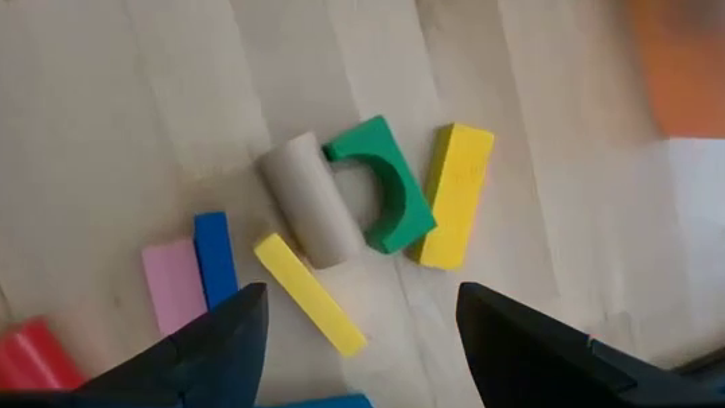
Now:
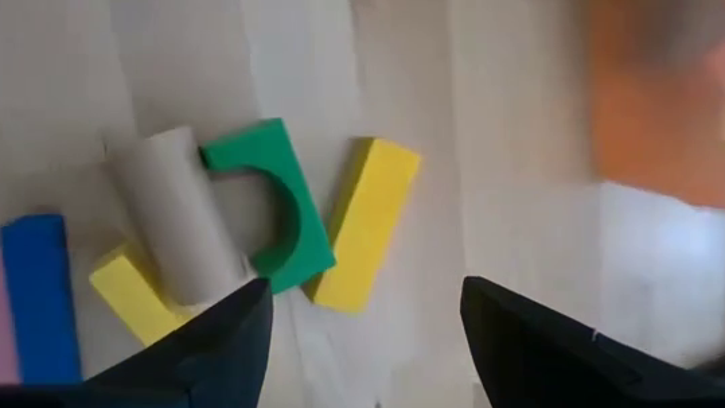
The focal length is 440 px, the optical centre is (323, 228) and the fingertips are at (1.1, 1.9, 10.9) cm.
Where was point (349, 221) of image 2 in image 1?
[440, 194]
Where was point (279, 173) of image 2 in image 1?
[386, 157]
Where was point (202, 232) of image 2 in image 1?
[333, 208]
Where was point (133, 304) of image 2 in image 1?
[285, 270]
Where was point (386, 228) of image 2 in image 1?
[473, 195]
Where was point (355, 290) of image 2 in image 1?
[453, 250]
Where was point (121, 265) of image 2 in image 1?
[274, 240]
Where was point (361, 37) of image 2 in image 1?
[431, 43]
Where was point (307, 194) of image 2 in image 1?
[409, 172]
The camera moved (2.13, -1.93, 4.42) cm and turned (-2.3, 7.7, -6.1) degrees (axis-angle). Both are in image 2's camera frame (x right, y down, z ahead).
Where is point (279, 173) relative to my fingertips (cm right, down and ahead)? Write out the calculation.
Match in image 1: (386, 157)
Lens distortion: small
Corrected for the turn = (386, 157) rotated by (2.3, -7.7, 6.1) degrees = (335, 144)
Disparity in x = 335 - 279 = 56 px
Pixels from centre = 335 - 323 = 12 px
Depth = (focal length * move right - pixels from centre * move ahead) / disparity = (440 * 2.13 - 12 * 4.42) / 56 = (937.2 - 53.04) / 56 = 884.16 / 56 = 15.8 cm
Right of the camera = (x - centre x) * depth / focal length = (279 - 323) * 15.8 / 440 = -1.6 cm
Down from the camera = (y - centre y) * depth / focal length = (173 - 228) * 15.8 / 440 = -2.0 cm
Offset = (right, down, depth) - fingertips = (-1.6, -2.0, 15.8) - (1.1, 1.9, 10.9) = (-2.7, -3.9, 4.9) cm
Between the fingers? no
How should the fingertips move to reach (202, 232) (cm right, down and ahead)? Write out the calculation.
Match in image 1: (333, 208)
Lens distortion: small
Corrected for the turn = (333, 208) rotated by (2.3, -7.7, 6.1) degrees = (277, 188)
Disparity in x = 277 - 202 = 75 px
Pixels from centre = 277 - 323 = -46 px
Depth = (focal length * move right - pixels from centre * move ahead) / disparity = (440 * 2.13 - (-46) * 4.42) / 75 = (937.2 - (-203.32)) / 75 = 1140.52 / 75 = 15.2 cm
Right of the camera = (x - centre x) * depth / focal length = (202 - 323) * 15.2 / 440 = -4.2 cm
Down from the camera = (y - centre y) * depth / focal length = (232 - 228) * 15.2 / 440 = 0.1 cm
Offset = (right, down, depth) - fingertips = (-4.2, 0.1, 15.2) - (1.1, 1.9, 10.9) = (-5.3, -1.8, 4.3) cm
Between the fingers? no
